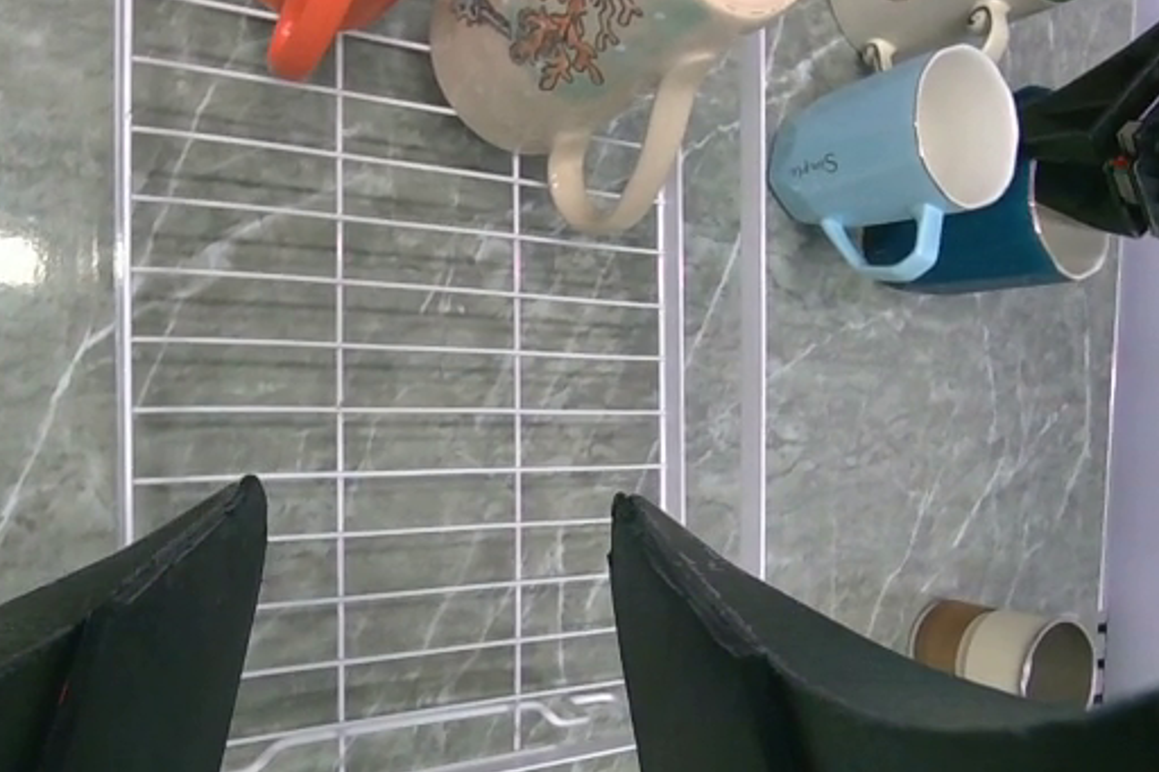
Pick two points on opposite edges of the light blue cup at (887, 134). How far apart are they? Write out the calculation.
True size ≈ 9.5 cm
Edges: (839, 88), (965, 209)
Apparent size = √((965 - 839)² + (209 - 88)²) = 175 px
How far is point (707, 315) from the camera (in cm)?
51.3
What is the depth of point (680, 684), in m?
0.10
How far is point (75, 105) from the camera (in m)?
0.36
